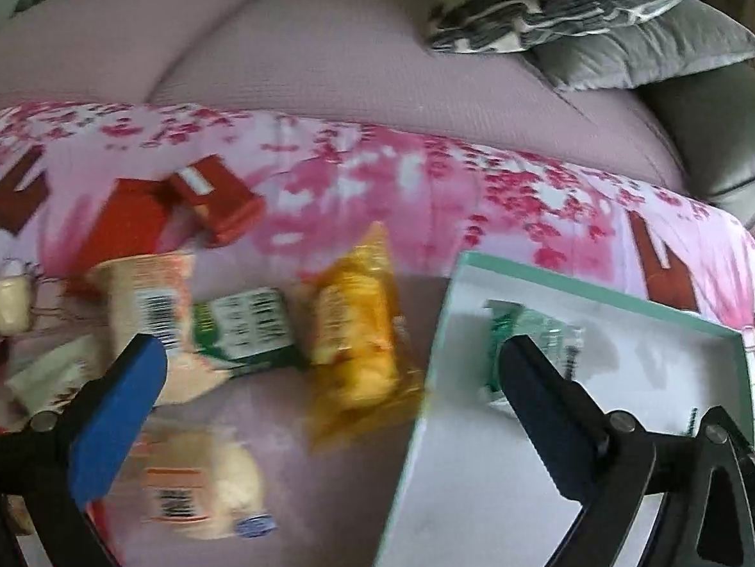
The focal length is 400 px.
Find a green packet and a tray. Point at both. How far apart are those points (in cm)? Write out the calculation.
Green packet: pixel (243, 333), depth ≈ 20.4 cm
Tray: pixel (479, 515), depth ≈ 15.8 cm
Offset in the image plane ≈ 15.9 cm
Depth offset = 20.4 - 15.8 = 4.6 cm
Total distance = √(offset in the image plane² + depth offset²) = √(15.9² + 4.6²) = 16.6 cm
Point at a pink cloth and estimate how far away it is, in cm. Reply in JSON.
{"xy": [325, 46], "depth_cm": 46.4}
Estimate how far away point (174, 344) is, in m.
0.161
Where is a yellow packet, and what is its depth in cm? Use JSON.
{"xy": [368, 379], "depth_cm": 17.5}
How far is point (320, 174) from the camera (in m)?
0.317
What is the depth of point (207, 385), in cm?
16.8
